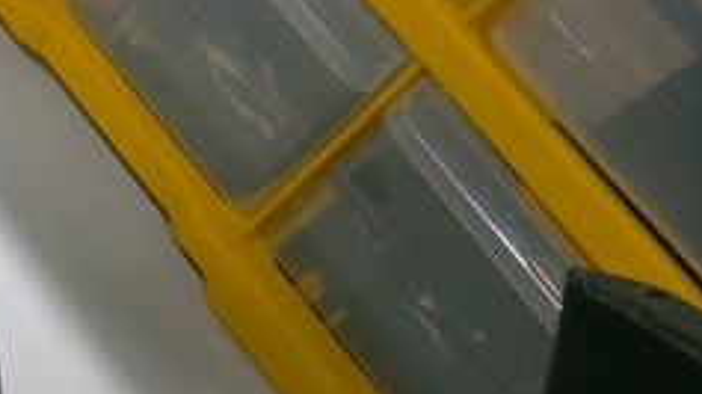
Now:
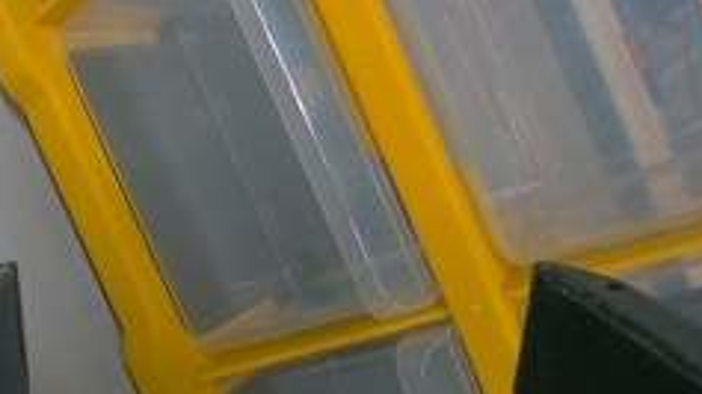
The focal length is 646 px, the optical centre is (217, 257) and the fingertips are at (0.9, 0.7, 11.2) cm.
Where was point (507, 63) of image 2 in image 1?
out of view
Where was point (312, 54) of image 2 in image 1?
out of view
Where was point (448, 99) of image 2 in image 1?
out of view
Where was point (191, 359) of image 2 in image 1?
[233, 222]
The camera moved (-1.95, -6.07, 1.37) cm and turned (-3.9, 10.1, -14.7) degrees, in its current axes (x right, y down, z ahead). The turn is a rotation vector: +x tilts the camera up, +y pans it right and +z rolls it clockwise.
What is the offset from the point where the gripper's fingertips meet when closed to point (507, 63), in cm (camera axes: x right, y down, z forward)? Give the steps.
Same point in image 1: out of view, so can't triangulate
Estimated depth ≈ 13.5 cm
Right of the camera = (x − centre x) × depth ÷ focal length = (507 − 217) × 13.5 ÷ 646 = 6.1 cm
Down from the camera = (y − centre y) × depth ÷ focal length = (63 − 257) × 13.5 ÷ 646 = -4.1 cm
Offset = (right, down, depth) − fingertips = (6.1, -4.1, 13.5) − (0.9, 0.7, 11.2) = (5.2, -4.8, 2.3) cm
Between the fingers? no
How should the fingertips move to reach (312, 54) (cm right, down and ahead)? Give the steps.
Same point in image 1: out of view, so can't triangulate
Estimated depth ≈ 14.9 cm
Right of the camera = (x − centre x) × depth ÷ focal length = (312 − 217) × 14.9 ÷ 646 = 2.2 cm
Down from the camera = (y − centre y) × depth ÷ focal length = (54 − 257) × 14.9 ÷ 646 = -4.7 cm
Offset = (right, down, depth) − fingertips = (2.2, -4.7, 14.9) − (0.9, 0.7, 11.2) = (1.3, -5.4, 3.7) cm
Between the fingers? no
